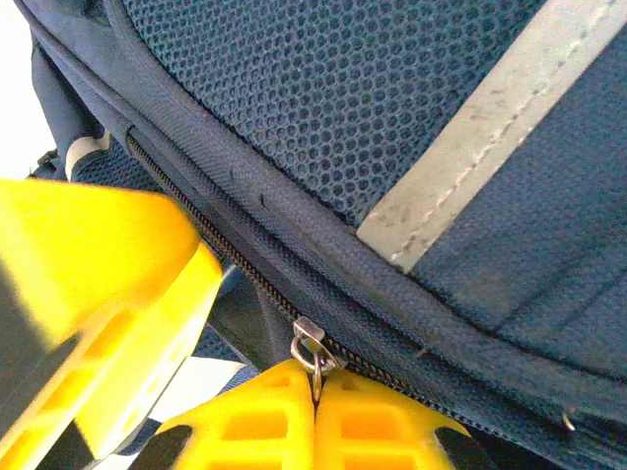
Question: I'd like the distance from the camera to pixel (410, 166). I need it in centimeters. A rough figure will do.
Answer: Approximately 7 centimeters.

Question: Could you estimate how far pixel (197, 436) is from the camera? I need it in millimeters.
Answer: 61 millimeters, roughly.

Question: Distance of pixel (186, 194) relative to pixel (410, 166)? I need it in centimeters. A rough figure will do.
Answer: About 6 centimeters apart.

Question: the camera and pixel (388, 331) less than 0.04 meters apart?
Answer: No.

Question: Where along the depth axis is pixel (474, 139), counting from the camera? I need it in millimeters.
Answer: It's 70 millimeters away.

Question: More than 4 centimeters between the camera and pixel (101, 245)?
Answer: Yes.

